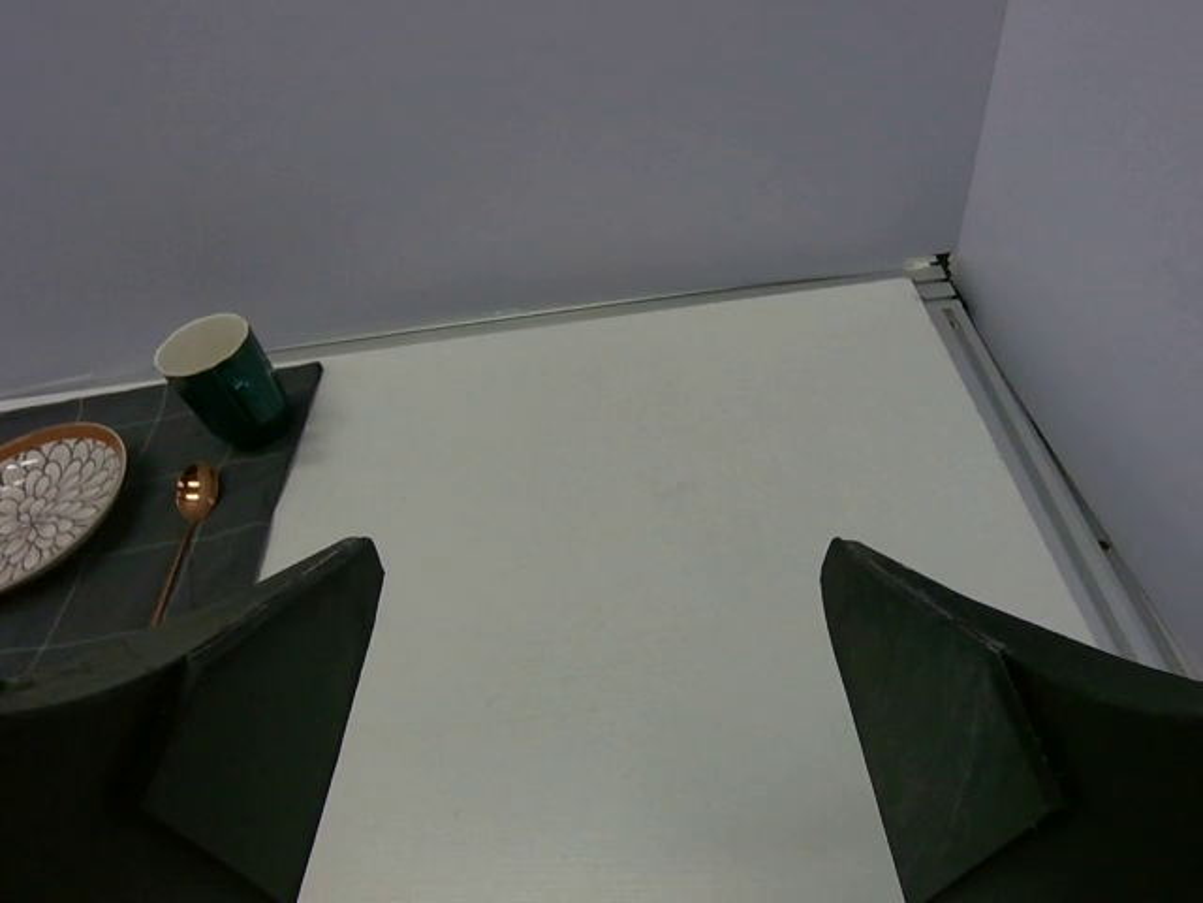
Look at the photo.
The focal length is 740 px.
<question>In photo terms, if a rope tied to the plate at pixel (61, 471) is pulled rightwards, does the plate at pixel (61, 471) move away from the centre or toward the centre? Format: JSON</question>
<answer>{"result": "toward the centre"}</answer>
<question>Suppose the arm on whichever side of the frame is closer handles the plate at pixel (61, 471). Is that the right-side arm? Format: JSON</question>
<answer>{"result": "no"}</answer>
<question>For a person standing where the camera is and facing the same way, which hand, left or right, is farther from the dark green mug? Format: JSON</question>
<answer>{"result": "right"}</answer>
